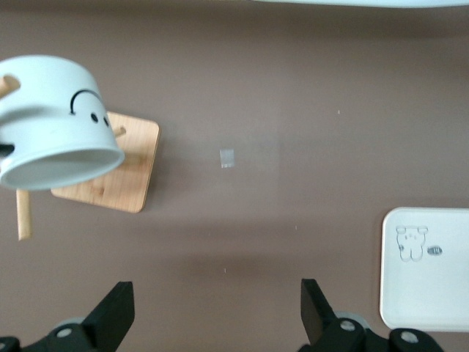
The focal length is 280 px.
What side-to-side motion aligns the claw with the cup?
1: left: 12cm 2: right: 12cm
1

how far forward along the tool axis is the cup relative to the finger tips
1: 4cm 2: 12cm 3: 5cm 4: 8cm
3

